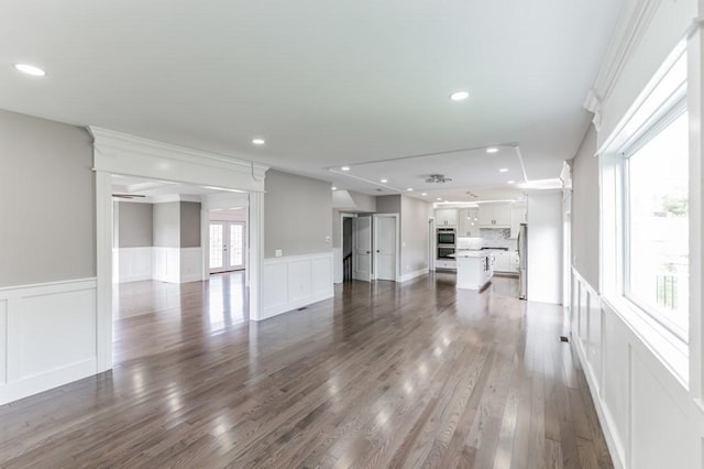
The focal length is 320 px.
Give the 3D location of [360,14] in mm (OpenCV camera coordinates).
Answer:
(40, -1067, 1574)

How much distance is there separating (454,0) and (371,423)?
2.69 meters

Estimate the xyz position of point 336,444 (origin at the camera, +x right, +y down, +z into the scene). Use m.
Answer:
(-0.11, 1.42, 2.20)

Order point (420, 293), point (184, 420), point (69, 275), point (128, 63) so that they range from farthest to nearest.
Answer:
point (420, 293)
point (69, 275)
point (184, 420)
point (128, 63)

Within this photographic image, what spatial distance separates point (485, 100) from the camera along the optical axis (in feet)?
8.46

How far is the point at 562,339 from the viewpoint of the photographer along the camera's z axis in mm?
4320

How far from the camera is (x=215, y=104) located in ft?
8.81

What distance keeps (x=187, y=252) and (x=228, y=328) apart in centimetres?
539

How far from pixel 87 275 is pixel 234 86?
255 cm

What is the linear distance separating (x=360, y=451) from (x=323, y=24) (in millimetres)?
2547

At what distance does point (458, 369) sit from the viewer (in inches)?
134

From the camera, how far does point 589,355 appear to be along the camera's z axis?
3.15 m

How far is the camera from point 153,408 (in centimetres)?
264

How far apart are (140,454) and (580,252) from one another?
14.9ft

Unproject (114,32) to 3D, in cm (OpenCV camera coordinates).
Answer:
(-126, -107, 172)

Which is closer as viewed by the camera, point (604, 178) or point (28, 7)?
point (28, 7)

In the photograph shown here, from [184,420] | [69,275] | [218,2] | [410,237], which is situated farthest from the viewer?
[410,237]

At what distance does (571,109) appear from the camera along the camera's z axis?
8.99ft

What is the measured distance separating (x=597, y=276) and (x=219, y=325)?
15.9ft

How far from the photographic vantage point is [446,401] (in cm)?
277

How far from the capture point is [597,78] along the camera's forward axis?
216 centimetres

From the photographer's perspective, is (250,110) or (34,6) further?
(250,110)
